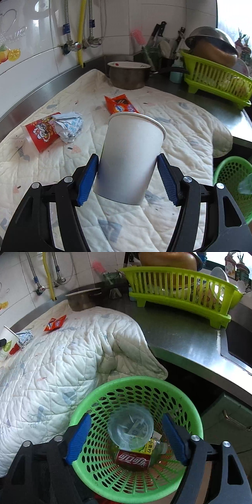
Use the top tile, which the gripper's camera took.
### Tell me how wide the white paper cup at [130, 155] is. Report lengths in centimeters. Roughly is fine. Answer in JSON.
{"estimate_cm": 6}

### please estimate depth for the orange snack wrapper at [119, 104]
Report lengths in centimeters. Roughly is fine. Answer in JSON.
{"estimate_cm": 34}

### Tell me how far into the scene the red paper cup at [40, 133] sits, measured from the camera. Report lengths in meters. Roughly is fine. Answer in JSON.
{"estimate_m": 0.22}

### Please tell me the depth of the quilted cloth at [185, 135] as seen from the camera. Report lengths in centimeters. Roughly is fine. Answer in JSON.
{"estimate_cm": 29}

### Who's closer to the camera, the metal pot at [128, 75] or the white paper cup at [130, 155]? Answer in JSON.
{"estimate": "white paper cup"}

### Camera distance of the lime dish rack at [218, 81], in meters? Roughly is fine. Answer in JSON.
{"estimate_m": 0.39}

